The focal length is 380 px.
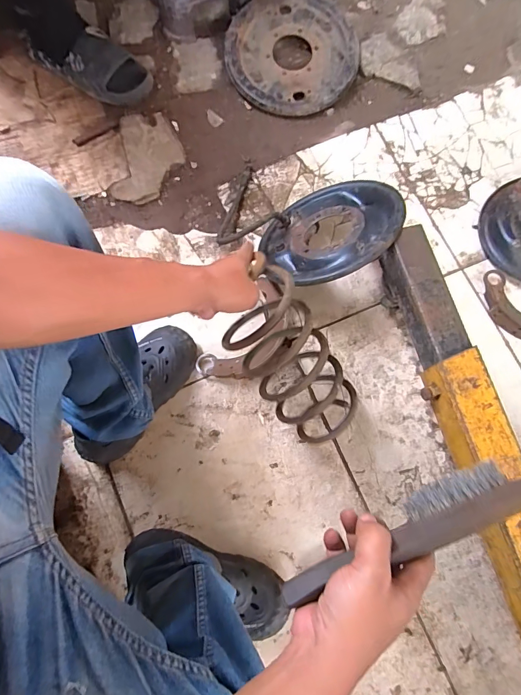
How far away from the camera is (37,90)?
957mm

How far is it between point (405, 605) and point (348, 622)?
46 mm

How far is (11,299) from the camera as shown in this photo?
29.5cm

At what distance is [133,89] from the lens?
0.948m

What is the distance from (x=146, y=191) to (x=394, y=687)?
1056 mm

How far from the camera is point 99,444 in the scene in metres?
0.635

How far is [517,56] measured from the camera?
98.1cm

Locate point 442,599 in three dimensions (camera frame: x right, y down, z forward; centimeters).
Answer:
(32.0, 44.7, 60.0)

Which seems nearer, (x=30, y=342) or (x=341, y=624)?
(x=341, y=624)

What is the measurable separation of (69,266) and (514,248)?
2.644ft

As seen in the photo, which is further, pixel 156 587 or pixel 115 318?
pixel 156 587

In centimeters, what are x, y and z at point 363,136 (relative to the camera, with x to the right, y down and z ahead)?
(23.8, -46.3, 92.1)

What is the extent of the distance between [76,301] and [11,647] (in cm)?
27.9

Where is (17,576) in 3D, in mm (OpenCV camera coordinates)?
(-203, 196, 304)

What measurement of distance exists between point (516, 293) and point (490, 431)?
383mm

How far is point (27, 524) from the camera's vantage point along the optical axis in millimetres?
327

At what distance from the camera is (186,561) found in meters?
0.501

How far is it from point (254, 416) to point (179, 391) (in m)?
0.153

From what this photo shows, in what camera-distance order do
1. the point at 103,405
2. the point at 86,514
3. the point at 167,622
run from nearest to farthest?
1. the point at 167,622
2. the point at 103,405
3. the point at 86,514

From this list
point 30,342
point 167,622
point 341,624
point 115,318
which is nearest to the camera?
point 341,624

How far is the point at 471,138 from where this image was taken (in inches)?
35.75

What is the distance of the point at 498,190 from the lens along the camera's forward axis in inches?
33.50

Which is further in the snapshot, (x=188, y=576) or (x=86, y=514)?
(x=86, y=514)
